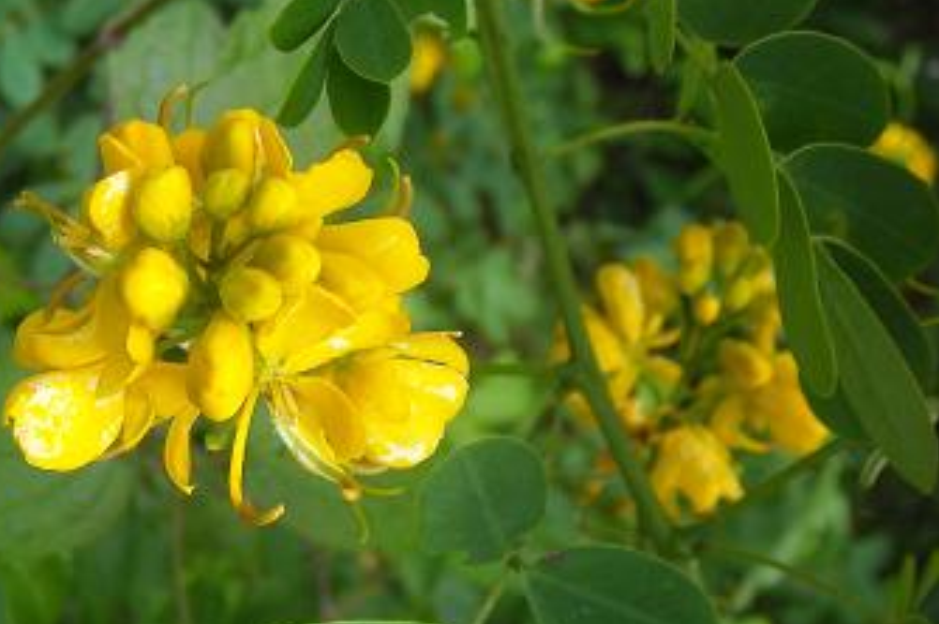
- How wide does the flower bunch at top at (231, 313) measure?
(A) 0.057 m (B) 0.039 m (C) 0.018 m (D) 0.026 m
- A
- i need the depth for the flower bunch at top at (231, 313)
(A) 0.172 m (B) 0.357 m
- B
